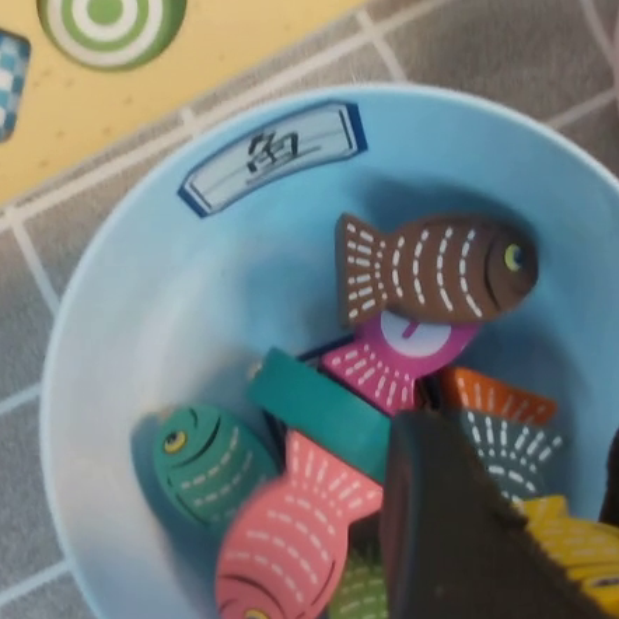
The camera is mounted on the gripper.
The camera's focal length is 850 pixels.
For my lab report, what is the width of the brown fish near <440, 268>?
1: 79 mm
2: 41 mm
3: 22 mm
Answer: 3: 22 mm
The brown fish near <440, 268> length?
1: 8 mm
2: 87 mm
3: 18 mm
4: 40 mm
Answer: 4: 40 mm
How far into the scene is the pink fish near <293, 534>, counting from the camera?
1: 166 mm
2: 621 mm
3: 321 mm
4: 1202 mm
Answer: 1: 166 mm
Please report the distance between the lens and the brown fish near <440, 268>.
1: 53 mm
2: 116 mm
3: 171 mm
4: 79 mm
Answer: 3: 171 mm
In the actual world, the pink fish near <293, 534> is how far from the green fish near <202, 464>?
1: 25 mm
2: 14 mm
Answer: 1: 25 mm
